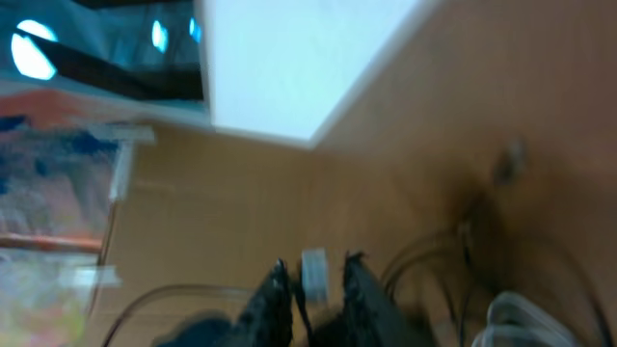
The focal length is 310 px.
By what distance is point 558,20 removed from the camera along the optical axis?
0.285 metres

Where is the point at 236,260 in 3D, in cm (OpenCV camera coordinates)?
(-21.9, 28.2, 99.2)

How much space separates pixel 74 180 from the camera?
93.0 centimetres

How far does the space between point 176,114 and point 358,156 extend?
683 millimetres

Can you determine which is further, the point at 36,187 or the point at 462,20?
the point at 36,187

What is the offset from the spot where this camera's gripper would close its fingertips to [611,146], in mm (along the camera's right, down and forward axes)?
(227, -53, 135)

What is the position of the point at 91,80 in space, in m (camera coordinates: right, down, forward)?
(-0.676, -0.288, 0.976)

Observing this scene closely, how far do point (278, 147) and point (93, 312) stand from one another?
735 mm

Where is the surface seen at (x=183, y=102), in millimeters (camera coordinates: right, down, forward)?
(-413, -235, 1057)

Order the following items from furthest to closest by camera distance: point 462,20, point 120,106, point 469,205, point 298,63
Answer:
1. point 120,106
2. point 298,63
3. point 462,20
4. point 469,205

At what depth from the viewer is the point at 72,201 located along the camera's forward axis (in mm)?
913

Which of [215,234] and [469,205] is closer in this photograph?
[469,205]

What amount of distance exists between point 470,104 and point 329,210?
0.509m

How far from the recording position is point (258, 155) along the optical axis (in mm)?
1101

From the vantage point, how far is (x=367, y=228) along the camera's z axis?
597 mm

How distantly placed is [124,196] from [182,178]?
17.5 centimetres

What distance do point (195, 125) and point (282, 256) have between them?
535mm

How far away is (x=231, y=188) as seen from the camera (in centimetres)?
104.5

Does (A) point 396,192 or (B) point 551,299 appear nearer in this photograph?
(B) point 551,299

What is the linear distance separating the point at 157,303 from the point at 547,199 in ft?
3.192

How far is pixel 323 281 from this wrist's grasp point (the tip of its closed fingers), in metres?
0.219

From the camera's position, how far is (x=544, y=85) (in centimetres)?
28.9

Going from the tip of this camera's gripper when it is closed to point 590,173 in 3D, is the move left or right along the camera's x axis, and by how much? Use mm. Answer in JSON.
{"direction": "right", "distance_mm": 220}

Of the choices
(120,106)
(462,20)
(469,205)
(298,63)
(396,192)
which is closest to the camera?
(469,205)

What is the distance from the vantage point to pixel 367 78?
0.708 metres

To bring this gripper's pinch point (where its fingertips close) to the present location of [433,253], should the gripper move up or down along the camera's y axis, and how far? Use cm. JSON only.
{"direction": "down", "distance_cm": 7.0}

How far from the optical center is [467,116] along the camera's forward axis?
0.382 m
